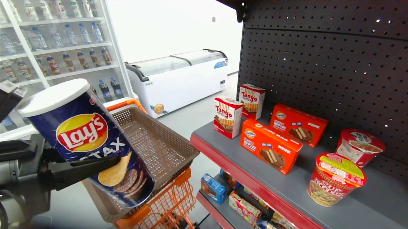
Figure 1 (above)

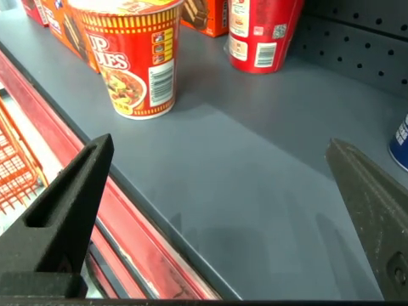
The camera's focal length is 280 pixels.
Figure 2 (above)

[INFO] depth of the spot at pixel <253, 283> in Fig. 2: 6.2 inches
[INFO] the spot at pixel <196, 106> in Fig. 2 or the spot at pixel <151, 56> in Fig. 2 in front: The spot at pixel <151, 56> in Fig. 2
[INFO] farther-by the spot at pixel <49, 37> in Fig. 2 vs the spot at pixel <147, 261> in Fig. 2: 7.8 inches
